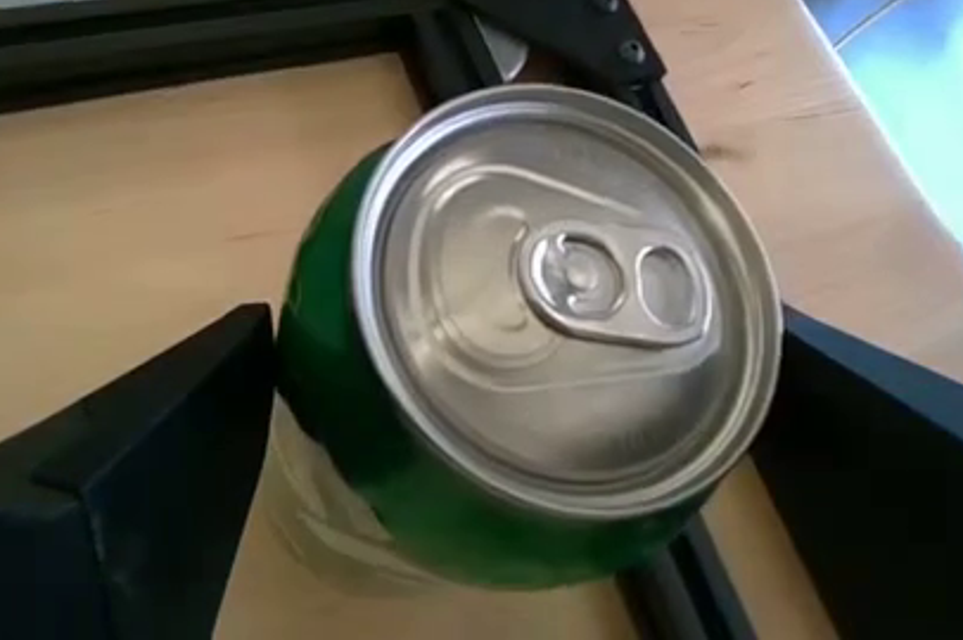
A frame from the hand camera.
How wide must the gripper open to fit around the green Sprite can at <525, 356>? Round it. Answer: Roughly 6cm
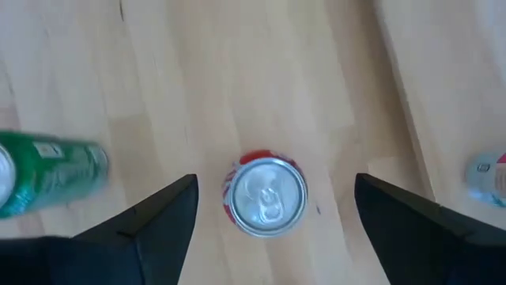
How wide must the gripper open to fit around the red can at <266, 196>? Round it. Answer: Roughly 6cm
